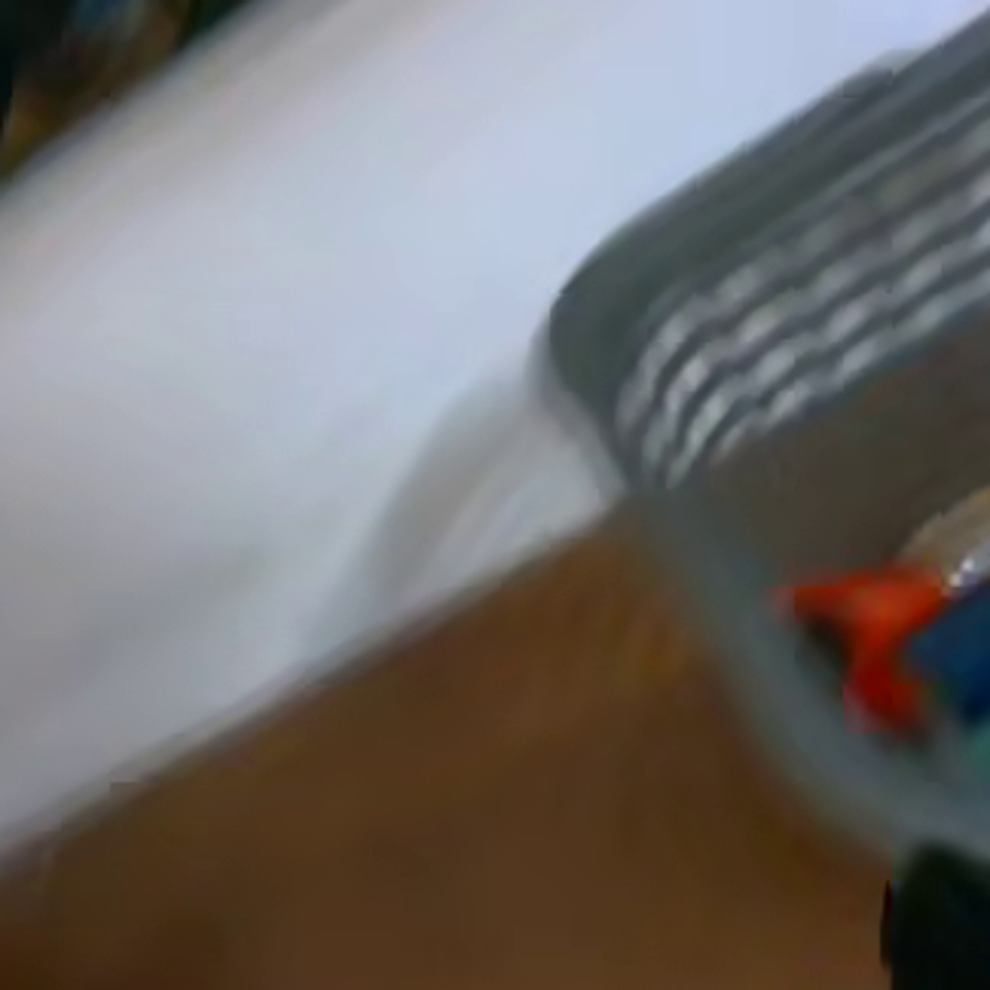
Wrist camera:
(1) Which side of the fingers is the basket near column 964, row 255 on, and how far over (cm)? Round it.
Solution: 24 centimetres to the right.
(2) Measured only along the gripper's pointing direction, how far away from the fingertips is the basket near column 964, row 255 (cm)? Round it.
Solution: 37 centimetres ahead.
